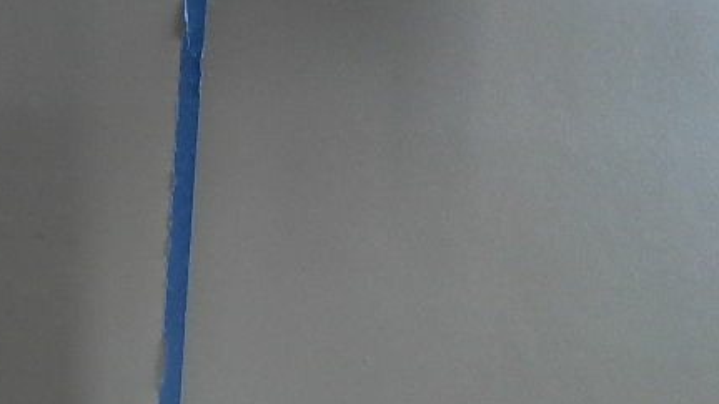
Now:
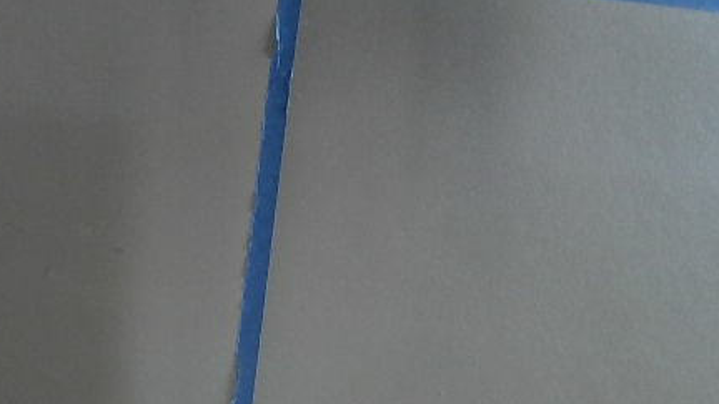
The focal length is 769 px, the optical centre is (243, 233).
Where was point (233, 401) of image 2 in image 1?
[163, 379]
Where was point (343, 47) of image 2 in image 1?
[251, 25]
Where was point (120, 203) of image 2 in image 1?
[40, 189]
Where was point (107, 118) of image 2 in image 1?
[23, 106]
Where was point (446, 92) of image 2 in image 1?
[354, 65]
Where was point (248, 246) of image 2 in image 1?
[169, 225]
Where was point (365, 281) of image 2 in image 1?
[286, 254]
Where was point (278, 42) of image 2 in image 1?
[187, 24]
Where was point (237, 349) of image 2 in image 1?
[163, 328]
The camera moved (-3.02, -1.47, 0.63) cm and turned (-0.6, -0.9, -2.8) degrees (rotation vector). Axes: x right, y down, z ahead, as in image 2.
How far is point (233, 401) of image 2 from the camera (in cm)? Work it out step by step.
In image 1: (163, 379)
Lens distortion: small
Corrected for the turn = (163, 379) rotated by (0.6, 0.9, 2.8) degrees = (169, 367)
Disparity in x = 169 - 233 = -64 px
Pixels from centre = 169 - 243 = -74 px
Depth = (focal length * move right - pixels from centre * move ahead) / disparity = (769 * (-3.02) - (-74) * 0.63) / (-64) = (-2322.38 - (-46.62)) / (-64) = -2275.76 / (-64) = 35.6 cm
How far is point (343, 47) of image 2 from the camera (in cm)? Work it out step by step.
In image 1: (251, 25)
Lens distortion: small
Corrected for the turn = (251, 25) rotated by (0.6, 0.9, 2.8) degrees = (274, 17)
Disparity in x = 274 - 343 = -69 px
Pixels from centre = 274 - 243 = 31 px
Depth = (focal length * move right - pixels from centre * move ahead) / disparity = (769 * (-3.02) - 31 * 0.63) / (-69) = (-2322.38 - 19.53) / (-69) = -2341.91 / (-69) = 33.9 cm
